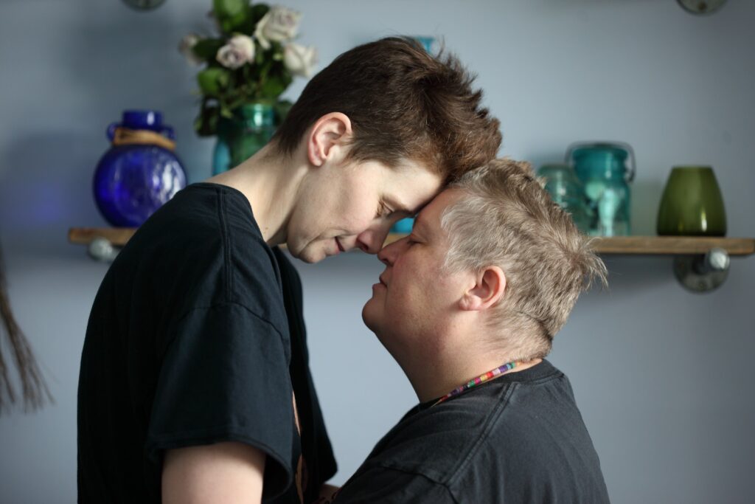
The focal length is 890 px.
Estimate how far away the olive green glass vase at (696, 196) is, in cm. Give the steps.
Edges: (656, 217), (727, 217)
Actual size ≈ 16.0 cm
Size in the image = 727 - 656 = 71 px
Depth = focal length * actual size / size in the image = 890 * 16.0 / 71 = 200.6 cm
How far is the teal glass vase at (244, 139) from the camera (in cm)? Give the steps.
Edges: (212, 154), (276, 112)
Actual size ≈ 16.7 cm
Size in the image = sqrt((276 - 212)^2 + (154 - 112)^2) = 77 px
Depth = focal length * actual size / size in the image = 890 * 16.7 / 77 = 193.0 cm
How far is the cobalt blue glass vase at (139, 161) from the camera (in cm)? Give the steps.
Edges: (137, 109), (137, 227)
Actual size ≈ 25.8 cm
Size in the image = 227 - 109 = 118 px
Depth = focal length * actual size / size in the image = 890 * 25.8 / 118 = 194.6 cm
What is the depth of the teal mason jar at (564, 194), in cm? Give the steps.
Edges: (546, 164), (588, 233)
Actual size ≈ 18.4 cm
Size in the image = sqrt((588 - 546)^2 + (233 - 164)^2) = 81 px
Depth = focal length * actual size / size in the image = 890 * 18.4 / 81 = 202.2 cm
